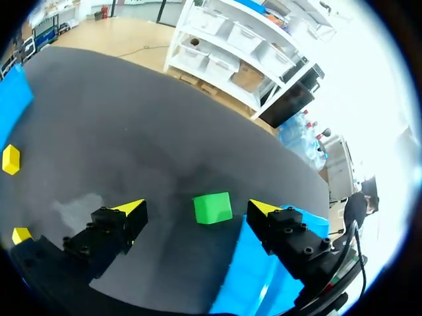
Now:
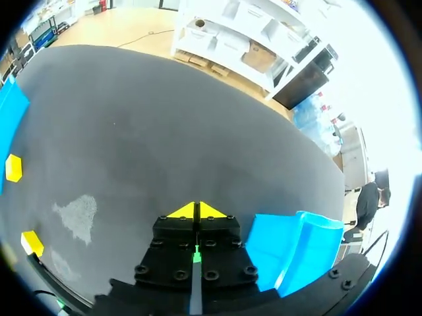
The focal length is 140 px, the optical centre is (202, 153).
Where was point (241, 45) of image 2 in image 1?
[231, 65]
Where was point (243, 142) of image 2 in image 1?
[234, 154]
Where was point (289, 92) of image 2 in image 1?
[274, 111]
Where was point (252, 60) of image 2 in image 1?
[241, 80]
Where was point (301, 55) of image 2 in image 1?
[288, 75]
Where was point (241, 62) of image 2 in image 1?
[230, 81]
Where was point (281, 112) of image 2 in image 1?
[267, 130]
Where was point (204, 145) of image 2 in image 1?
[201, 154]
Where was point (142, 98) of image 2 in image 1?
[148, 110]
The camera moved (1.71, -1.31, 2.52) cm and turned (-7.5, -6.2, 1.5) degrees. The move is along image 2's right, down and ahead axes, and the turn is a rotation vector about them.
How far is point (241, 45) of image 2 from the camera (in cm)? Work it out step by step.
Same point in image 1: (231, 65)
Lens distortion: too large to triangulate
Depth by eye: about 86.6 cm
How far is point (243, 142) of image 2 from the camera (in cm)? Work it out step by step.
Same point in image 1: (234, 154)
Lens distortion: small
Without the rotation = (234, 154) rotated by (7.5, 6.2, -1.5) degrees = (251, 134)
Parallax in x = 251 - 243 = 8 px, too small to triangulate
Depth by eye: about 17.2 cm
